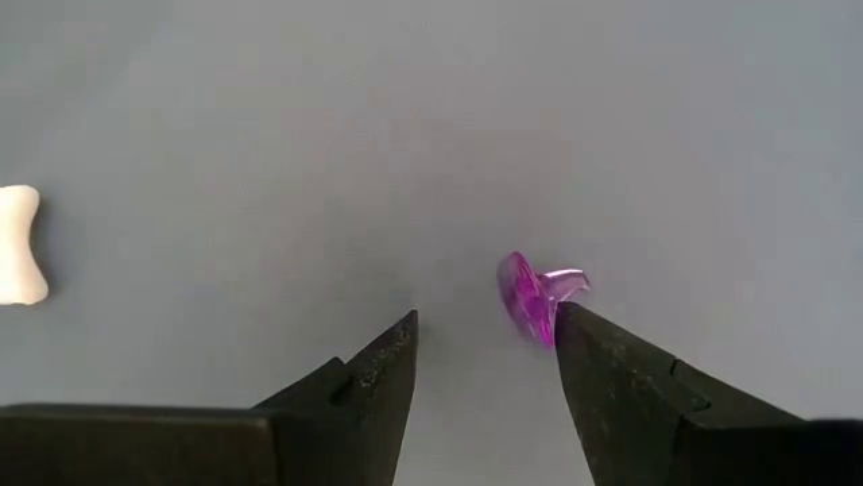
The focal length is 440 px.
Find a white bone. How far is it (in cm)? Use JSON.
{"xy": [20, 263], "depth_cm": 9.2}
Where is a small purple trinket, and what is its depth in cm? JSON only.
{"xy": [536, 296], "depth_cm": 11.2}
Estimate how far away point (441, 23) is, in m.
0.11
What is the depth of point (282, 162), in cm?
10.4
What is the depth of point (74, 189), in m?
0.10
